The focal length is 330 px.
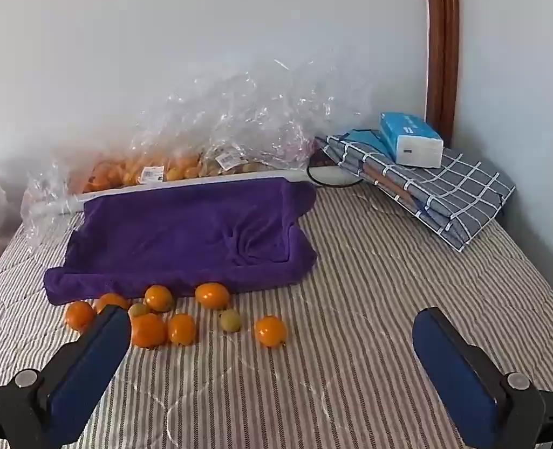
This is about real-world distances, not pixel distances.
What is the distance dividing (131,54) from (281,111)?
0.34 meters

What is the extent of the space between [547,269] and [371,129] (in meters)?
0.47

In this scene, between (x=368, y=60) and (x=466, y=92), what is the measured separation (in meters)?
0.23

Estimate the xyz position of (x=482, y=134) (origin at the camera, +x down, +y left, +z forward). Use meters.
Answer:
(-0.184, -0.432, 0.581)

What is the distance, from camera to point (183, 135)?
64.0cm

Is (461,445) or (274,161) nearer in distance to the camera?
(461,445)

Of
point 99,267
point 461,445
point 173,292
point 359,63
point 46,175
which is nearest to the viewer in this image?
point 461,445

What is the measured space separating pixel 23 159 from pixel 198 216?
0.55 meters

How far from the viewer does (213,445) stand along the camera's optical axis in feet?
0.82

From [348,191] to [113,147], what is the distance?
51.3 cm

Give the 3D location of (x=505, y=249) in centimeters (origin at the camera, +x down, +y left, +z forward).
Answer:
(4.1, -34.3, 41.2)

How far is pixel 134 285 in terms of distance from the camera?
15.31 inches

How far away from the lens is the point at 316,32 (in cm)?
59.1

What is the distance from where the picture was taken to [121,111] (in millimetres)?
626

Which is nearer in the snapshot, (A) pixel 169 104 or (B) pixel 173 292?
(B) pixel 173 292

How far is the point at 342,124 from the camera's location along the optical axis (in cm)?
62.6

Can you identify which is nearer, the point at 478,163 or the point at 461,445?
the point at 461,445

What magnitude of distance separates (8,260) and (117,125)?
368 mm

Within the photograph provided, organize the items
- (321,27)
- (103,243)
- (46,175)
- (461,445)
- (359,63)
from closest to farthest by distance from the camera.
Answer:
(461,445), (103,243), (46,175), (321,27), (359,63)

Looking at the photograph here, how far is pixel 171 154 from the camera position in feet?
2.09

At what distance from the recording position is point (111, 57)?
1.839ft

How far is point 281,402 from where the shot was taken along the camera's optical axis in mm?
285

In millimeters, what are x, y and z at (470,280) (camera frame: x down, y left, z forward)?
(74, -253, 378)
